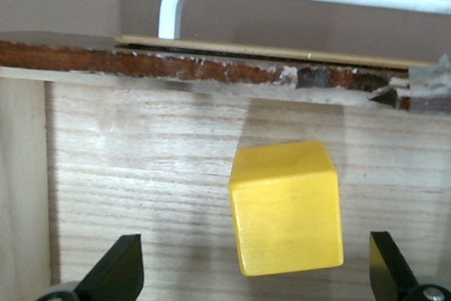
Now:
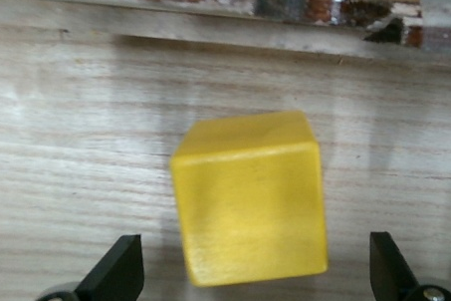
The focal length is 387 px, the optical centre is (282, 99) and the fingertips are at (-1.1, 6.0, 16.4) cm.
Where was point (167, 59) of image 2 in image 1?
[217, 101]
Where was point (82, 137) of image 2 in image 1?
[148, 160]
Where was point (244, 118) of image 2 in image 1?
[276, 146]
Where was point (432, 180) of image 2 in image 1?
[424, 194]
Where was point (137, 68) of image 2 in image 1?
[193, 108]
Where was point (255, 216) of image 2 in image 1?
[290, 224]
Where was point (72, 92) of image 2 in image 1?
[141, 126]
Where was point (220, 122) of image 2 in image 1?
[258, 150]
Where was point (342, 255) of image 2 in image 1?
[352, 253]
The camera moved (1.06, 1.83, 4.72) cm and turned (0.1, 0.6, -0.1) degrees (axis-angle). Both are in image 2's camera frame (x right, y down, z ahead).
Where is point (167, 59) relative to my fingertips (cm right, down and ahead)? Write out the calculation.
Same point in image 1: (217, 101)
Lens distortion: small
With the camera's turn undone = (217, 101) rotated by (-0.1, -0.6, 0.1) degrees = (213, 102)
Disparity in x = 213 - 167 = 46 px
Pixels from centre = 213 - 282 = -69 px
Depth = (focal length * move right - pixels from centre * move ahead) / disparity = (387 * 1.06 - (-69) * 4.72) / 46 = (410.22 - (-325.68)) / 46 = 735.9 / 46 = 16.0 cm
Right of the camera = (x - centre x) * depth / focal length = (167 - 282) * 16.0 / 387 = -4.8 cm
Down from the camera = (y - centre y) * depth / focal length = (59 - 99) * 16.0 / 387 = -1.7 cm
Offset = (right, down, depth) - fingertips = (-4.8, -1.7, 16.0) - (-1.1, 6.0, 16.4) = (-3.7, -7.7, -0.4) cm
Would the fingertips close on that exact spot? no
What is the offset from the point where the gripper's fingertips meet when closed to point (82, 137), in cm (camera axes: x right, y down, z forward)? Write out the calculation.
Same point in image 1: (148, 160)
Lens distortion: small
With the camera's turn undone = (148, 160) rotated by (-0.1, -0.6, 0.1) degrees = (143, 161)
Disparity in x = 143 - 82 = 61 px
Pixels from centre = 143 - 282 = -139 px
Depth = (focal length * move right - pixels from centre * move ahead) / disparity = (387 * 1.06 - (-139) * 4.72) / 61 = (410.22 - (-656.08)) / 61 = 1066.3 / 61 = 17.5 cm
Right of the camera = (x - centre x) * depth / focal length = (82 - 282) * 17.5 / 387 = -9.0 cm
Down from the camera = (y - centre y) * depth / focal length = (137 - 99) * 17.5 / 387 = 1.7 cm
Offset = (right, down, depth) - fingertips = (-9.0, 1.7, 17.5) - (-1.1, 6.0, 16.4) = (-7.9, -4.3, 1.1) cm
Would the fingertips close on that exact spot? no
